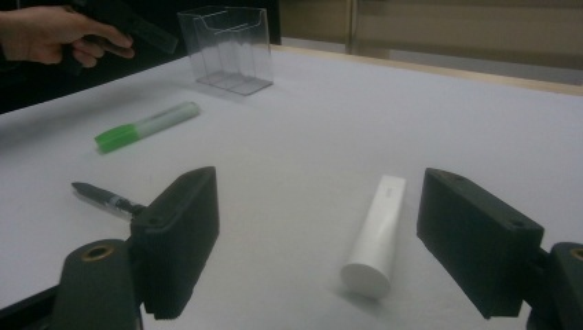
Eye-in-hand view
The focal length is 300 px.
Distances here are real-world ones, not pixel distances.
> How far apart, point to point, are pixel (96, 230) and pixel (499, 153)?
about 34.5 centimeters
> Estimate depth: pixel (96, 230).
about 22.8 centimeters
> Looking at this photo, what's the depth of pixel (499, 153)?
about 26.8 centimeters
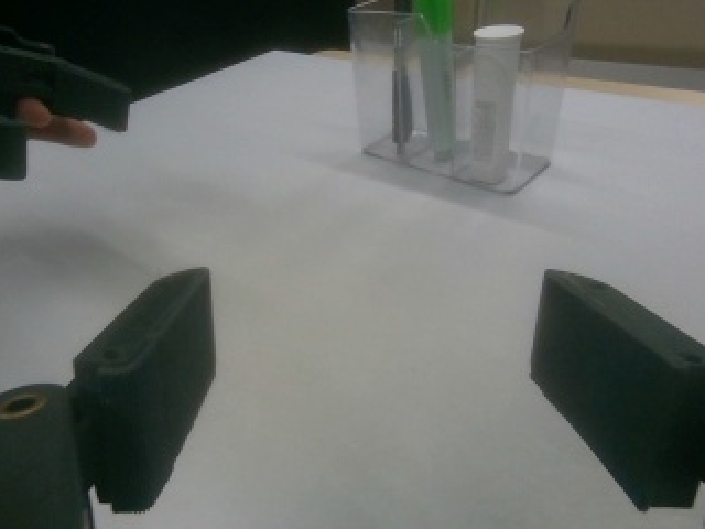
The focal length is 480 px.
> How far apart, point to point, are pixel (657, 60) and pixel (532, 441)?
about 168.1 centimeters
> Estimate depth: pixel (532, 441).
about 17.2 centimeters
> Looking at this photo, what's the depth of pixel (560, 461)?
about 16.6 centimeters
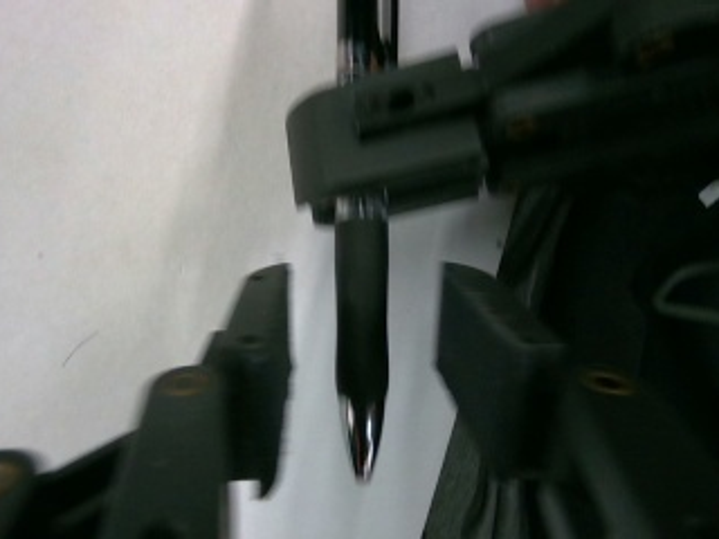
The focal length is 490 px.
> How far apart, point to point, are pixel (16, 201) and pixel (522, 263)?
about 17.0 centimeters
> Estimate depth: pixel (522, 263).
about 18.2 centimeters
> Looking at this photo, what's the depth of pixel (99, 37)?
about 14.9 centimeters
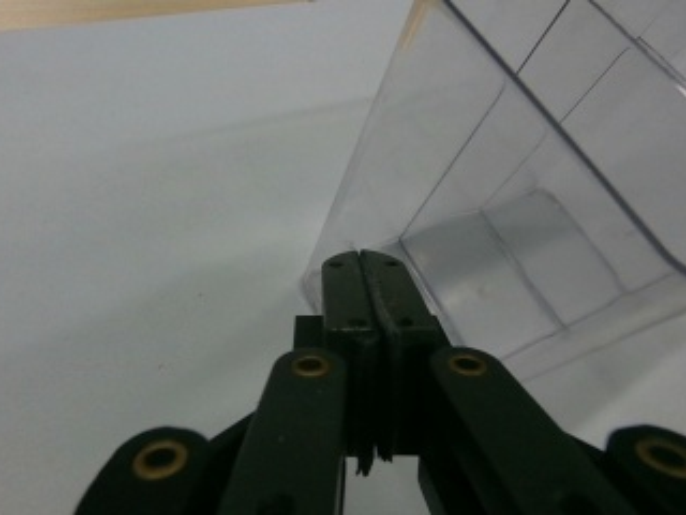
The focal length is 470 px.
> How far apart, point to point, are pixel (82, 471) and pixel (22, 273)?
about 6.0 centimeters
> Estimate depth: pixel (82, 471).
about 11.3 centimeters
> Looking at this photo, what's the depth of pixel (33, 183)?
about 14.8 centimeters
